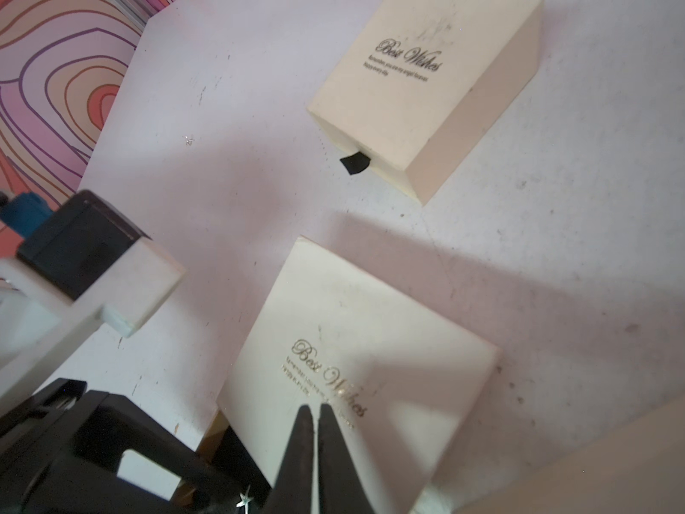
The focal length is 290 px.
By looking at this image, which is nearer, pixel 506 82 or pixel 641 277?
pixel 641 277

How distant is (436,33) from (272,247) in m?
0.145

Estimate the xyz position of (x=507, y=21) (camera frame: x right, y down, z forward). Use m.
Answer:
(0.067, -0.090, 0.126)

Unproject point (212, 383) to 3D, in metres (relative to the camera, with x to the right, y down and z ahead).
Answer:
(-0.092, 0.083, 0.192)

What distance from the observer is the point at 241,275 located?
207 mm

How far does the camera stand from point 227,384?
142 millimetres

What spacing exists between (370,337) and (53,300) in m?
0.114

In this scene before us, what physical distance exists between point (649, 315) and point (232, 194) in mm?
248

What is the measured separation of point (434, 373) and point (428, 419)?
1.4 cm

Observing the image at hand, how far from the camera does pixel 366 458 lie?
102 millimetres

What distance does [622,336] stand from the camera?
4.34 inches

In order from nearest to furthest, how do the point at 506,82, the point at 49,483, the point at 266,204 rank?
the point at 49,483, the point at 506,82, the point at 266,204

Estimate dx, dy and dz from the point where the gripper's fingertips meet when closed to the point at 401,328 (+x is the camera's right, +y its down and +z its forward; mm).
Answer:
(30, -26, 14)

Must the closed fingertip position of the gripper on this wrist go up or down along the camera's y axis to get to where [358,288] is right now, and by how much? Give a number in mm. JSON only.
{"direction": "up", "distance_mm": 38}

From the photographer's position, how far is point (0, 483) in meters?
0.075

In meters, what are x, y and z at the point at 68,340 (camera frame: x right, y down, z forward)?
(-0.095, 0.027, 0.090)

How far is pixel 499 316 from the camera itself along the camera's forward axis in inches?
5.04

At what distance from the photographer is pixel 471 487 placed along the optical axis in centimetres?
11.6

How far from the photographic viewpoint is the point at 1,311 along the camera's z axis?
0.091 meters

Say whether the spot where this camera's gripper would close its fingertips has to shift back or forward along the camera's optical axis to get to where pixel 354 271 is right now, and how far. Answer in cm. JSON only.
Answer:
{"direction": "forward", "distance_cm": 2.9}

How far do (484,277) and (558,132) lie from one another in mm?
68

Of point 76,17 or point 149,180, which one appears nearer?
point 149,180

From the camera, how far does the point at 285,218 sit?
7.96 inches

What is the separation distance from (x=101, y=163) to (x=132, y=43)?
0.287 metres

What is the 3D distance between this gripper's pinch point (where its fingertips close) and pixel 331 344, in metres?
0.030

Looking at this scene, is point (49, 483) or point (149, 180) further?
point (149, 180)

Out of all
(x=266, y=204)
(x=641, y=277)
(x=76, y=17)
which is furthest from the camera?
(x=76, y=17)
